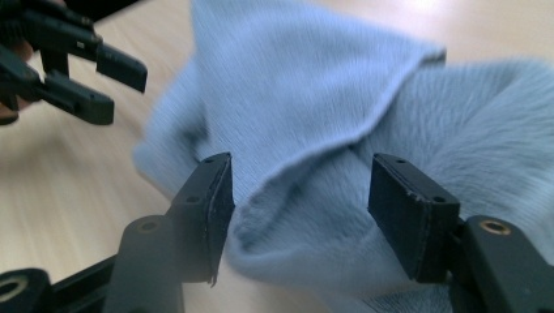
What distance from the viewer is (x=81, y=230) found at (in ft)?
0.701

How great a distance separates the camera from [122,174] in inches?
9.54

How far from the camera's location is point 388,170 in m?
0.087

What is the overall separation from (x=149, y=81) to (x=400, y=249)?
0.325 meters

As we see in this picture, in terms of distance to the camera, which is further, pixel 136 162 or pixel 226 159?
pixel 136 162

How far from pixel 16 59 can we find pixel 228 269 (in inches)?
7.35

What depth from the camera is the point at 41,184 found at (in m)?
0.253

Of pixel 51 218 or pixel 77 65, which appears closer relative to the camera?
pixel 51 218

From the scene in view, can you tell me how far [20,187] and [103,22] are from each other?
1.047 ft

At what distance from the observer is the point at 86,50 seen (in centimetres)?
21.3

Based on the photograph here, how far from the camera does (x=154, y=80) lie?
32.4 centimetres

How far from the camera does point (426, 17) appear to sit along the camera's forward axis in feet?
1.009

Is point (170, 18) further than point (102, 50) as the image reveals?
Yes

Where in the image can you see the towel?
(294, 85)

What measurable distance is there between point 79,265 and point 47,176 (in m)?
0.111

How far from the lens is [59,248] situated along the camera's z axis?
0.679 ft

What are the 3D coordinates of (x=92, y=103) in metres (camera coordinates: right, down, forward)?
(-0.117, -0.033, 0.179)

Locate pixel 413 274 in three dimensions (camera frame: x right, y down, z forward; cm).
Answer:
(3.6, 3.1, 7.3)
